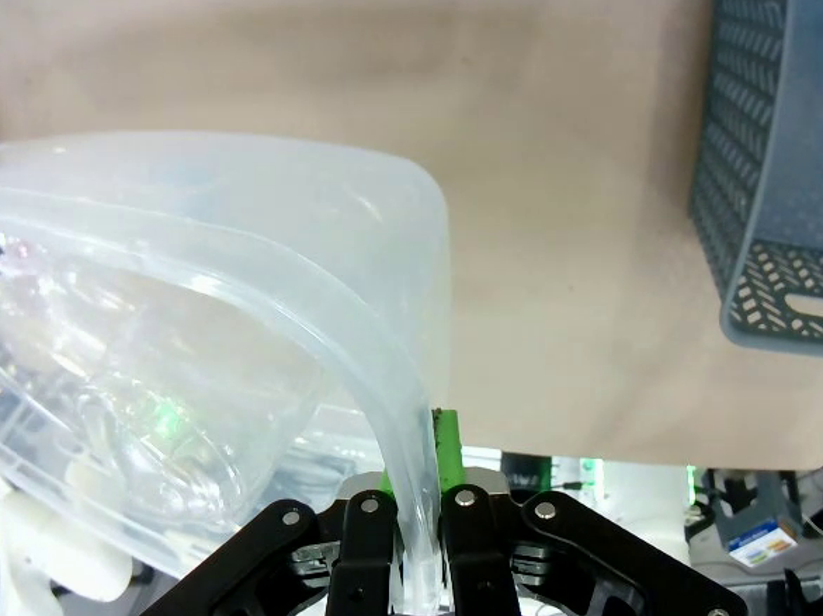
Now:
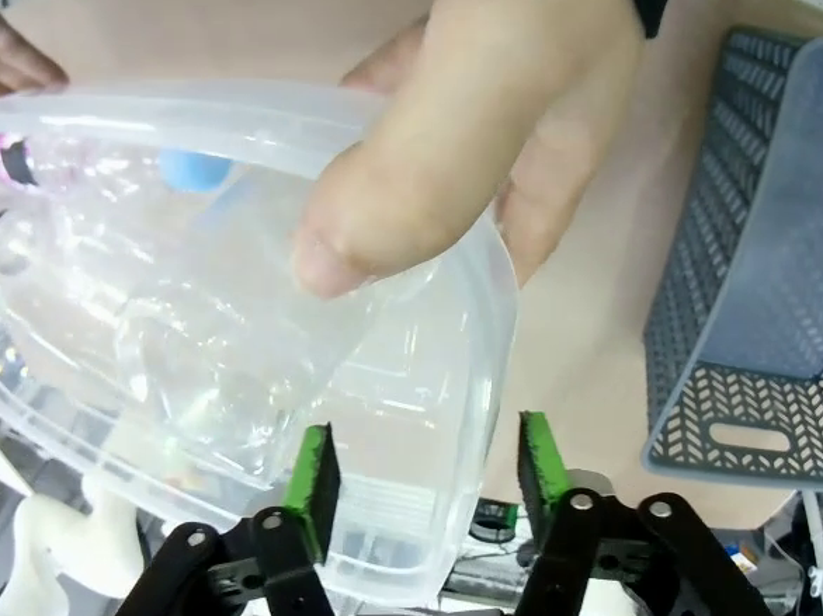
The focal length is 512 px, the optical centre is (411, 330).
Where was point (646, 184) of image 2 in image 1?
[668, 16]
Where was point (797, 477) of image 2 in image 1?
out of view
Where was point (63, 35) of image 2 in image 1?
out of view
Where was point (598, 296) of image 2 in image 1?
[633, 158]
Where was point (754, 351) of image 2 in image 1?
[811, 222]
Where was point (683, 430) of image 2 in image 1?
[756, 299]
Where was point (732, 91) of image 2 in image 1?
out of view
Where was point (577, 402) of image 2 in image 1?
[619, 305]
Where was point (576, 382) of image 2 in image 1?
[616, 277]
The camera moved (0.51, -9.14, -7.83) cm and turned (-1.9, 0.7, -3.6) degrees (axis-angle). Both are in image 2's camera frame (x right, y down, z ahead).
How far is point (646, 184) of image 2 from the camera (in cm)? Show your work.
In image 1: (668, 16)
Lens distortion: too large to triangulate
Depth ≈ 32.1 cm
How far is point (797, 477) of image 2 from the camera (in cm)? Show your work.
In image 1: out of view, so can't triangulate
Depth ≈ 30.9 cm
